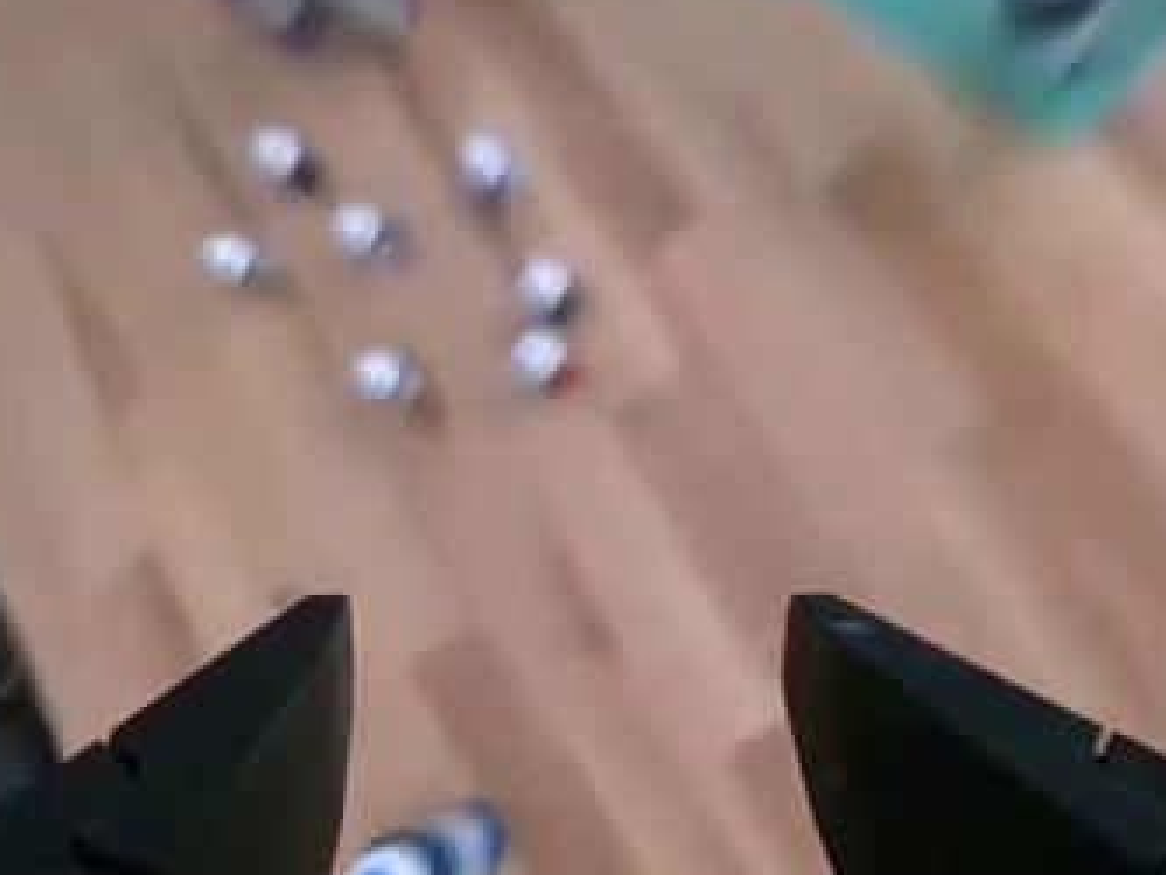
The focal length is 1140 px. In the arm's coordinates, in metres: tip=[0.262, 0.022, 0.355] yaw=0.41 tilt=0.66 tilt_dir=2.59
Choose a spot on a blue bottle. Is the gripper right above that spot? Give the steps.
Blue bottle: pixel (428, 862)
Spot straight below the gripper: (876, 641)
Gap right in the image ~ -0.149 m
Gap up in the image ~ -0.078 m
Image right, in the arm's axes = (cos(yaw), sin(yaw)) = (cos(0.41), sin(0.41)) = (0.917, 0.399)
Image up, in the arm's axes = (-sin(yaw), cos(yaw)) = (-0.399, 0.917)
Move = gap right * image right + gap up * image up = -0.149 * (0.917, 0.399) + (-0.078) * (-0.399, 0.917) = (-0.106, -0.131) m
New position = tip + move = (0.262, 0.022) + (-0.106, -0.131) = (0.156, -0.109) m
Distance to move = sqrt((-0.106)**2 + (-0.131)**2) = 0.169 m
Lined up (within 0.02 m)? 0.169 >= 0.02, so no
